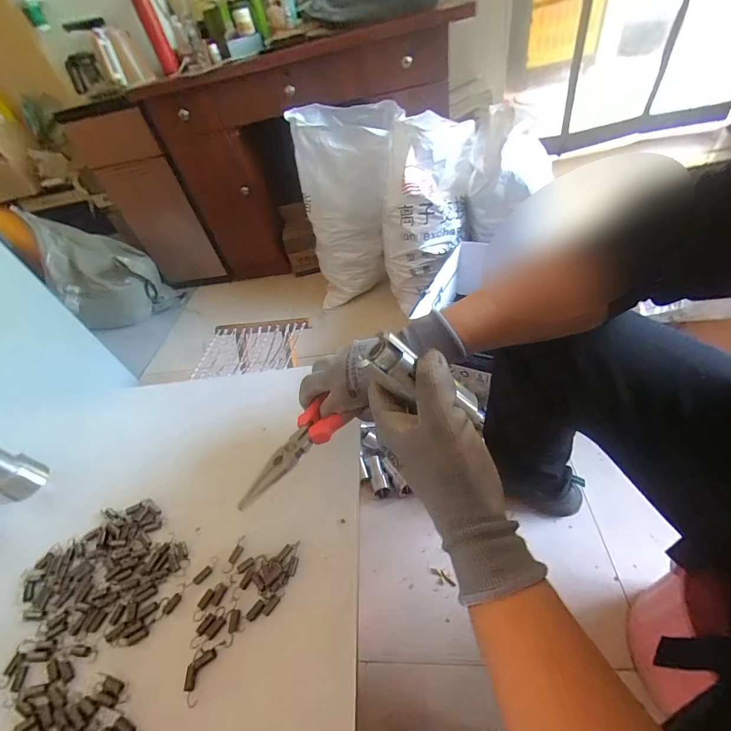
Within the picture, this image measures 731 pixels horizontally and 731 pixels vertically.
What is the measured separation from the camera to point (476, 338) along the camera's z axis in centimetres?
36.2

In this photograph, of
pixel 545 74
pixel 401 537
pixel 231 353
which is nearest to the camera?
pixel 401 537

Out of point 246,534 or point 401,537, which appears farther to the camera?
point 401,537

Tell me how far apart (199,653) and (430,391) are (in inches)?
12.11

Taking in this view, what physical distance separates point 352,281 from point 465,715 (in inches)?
45.95

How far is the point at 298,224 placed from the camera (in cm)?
143.6

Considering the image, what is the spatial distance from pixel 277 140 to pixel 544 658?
1.243 meters

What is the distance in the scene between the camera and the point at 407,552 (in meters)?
0.729

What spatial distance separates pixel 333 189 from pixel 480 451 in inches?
41.42

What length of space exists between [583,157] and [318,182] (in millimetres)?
1278

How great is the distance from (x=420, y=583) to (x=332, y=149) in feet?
3.617

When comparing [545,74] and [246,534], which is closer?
[246,534]

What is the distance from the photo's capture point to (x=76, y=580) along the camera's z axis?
357mm

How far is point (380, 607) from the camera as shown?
2.195 feet

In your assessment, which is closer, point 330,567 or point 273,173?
point 330,567

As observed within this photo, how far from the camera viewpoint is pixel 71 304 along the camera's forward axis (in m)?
1.370

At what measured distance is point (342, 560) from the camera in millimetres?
344

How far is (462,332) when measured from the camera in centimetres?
36.1

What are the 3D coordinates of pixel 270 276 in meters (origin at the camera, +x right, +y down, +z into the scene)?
(-0.445, -0.415, 1.619)

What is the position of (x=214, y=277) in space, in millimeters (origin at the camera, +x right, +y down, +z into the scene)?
(-688, -400, 1582)

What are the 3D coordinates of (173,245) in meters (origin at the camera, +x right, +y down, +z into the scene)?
(-0.759, -0.476, 1.374)

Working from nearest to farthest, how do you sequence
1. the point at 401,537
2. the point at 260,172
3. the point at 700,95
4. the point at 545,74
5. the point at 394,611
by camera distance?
the point at 394,611 < the point at 401,537 < the point at 260,172 < the point at 700,95 < the point at 545,74

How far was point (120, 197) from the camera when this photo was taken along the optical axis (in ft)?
3.973
